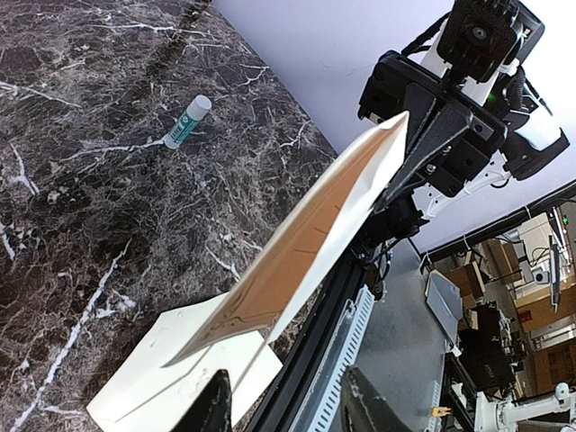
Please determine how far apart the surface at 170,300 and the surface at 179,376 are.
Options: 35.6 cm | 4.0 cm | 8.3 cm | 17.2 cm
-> 8.3 cm
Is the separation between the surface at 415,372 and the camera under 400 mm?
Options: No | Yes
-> No
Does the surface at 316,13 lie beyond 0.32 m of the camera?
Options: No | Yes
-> Yes
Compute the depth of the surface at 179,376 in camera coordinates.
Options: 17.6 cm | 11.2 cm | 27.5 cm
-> 27.5 cm
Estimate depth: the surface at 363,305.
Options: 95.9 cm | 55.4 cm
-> 55.4 cm
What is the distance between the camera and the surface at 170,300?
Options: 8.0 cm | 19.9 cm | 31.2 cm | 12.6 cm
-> 31.2 cm
